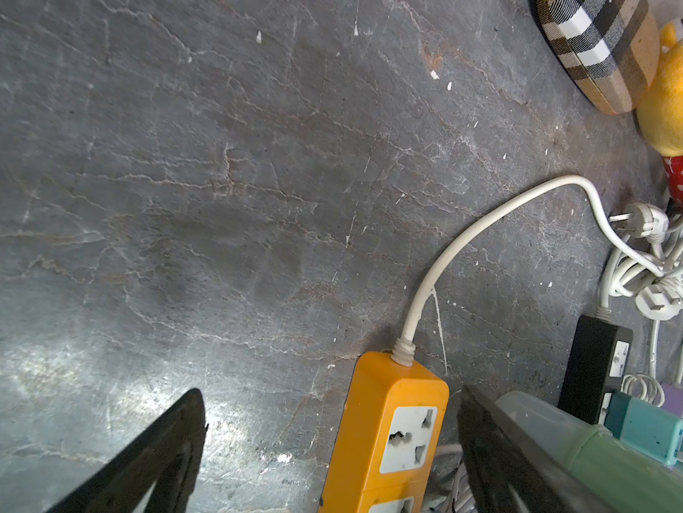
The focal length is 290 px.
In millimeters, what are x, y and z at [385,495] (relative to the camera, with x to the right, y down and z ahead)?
(23, 119, 159)

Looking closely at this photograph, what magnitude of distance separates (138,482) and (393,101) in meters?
0.182

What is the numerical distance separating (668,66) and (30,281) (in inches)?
18.74

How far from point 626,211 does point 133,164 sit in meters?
0.448

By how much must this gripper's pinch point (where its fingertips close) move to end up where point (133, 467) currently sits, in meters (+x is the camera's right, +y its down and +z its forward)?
(-0.043, -0.003, -0.034)

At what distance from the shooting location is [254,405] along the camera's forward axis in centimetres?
14.8

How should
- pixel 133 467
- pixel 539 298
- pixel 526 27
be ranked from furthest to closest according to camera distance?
pixel 539 298
pixel 526 27
pixel 133 467

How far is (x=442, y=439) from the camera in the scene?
0.226m

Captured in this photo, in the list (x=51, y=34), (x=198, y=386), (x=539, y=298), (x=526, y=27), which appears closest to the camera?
(x=51, y=34)

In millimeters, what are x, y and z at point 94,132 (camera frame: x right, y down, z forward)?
(-93, -44, 103)

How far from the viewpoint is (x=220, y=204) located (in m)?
0.128

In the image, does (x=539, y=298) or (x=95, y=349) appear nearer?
(x=95, y=349)

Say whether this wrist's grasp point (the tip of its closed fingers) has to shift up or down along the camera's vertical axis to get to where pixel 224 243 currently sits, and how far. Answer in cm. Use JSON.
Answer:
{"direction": "up", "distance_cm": 5.2}

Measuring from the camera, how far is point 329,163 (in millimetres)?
150

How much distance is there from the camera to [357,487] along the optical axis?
6.06 inches

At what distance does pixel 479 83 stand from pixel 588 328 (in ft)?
0.871

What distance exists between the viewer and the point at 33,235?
9.8 cm

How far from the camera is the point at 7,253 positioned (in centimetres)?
9.6

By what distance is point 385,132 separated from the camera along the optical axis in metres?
0.165

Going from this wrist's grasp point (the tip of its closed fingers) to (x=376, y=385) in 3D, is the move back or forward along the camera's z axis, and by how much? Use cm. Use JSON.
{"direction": "forward", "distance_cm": 5.8}

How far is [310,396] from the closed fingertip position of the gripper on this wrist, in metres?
0.073

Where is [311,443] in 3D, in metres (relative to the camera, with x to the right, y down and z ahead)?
(-0.017, 0.100, 0.169)

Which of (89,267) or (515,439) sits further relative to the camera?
(89,267)

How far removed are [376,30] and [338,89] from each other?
4.0 centimetres

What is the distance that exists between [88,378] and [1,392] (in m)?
0.024

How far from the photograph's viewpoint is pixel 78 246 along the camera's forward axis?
105 mm

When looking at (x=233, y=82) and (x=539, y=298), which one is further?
(x=539, y=298)
